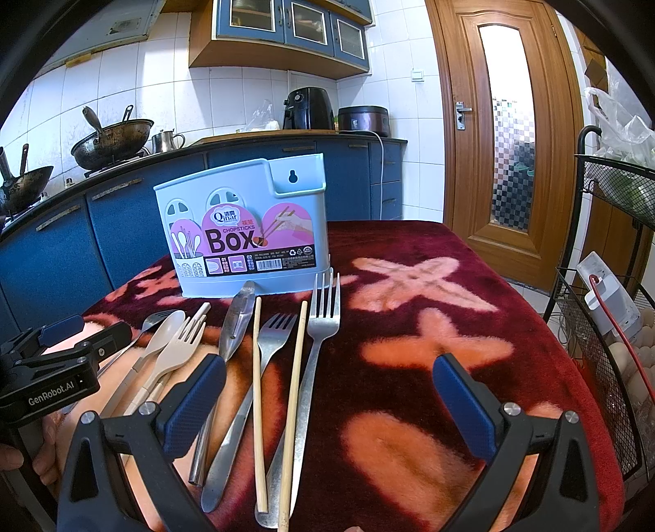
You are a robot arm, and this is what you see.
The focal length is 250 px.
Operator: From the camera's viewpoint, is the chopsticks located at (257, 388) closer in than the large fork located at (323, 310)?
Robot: yep
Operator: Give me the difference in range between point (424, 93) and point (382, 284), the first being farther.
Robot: around 86.1 cm
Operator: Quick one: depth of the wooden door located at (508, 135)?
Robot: around 92.7 cm
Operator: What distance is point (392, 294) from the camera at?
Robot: around 23.6 cm
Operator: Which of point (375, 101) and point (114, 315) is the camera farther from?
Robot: point (375, 101)
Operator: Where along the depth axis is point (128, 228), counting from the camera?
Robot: around 50.8 cm
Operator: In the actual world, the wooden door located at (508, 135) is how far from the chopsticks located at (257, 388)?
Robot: around 156.3 cm
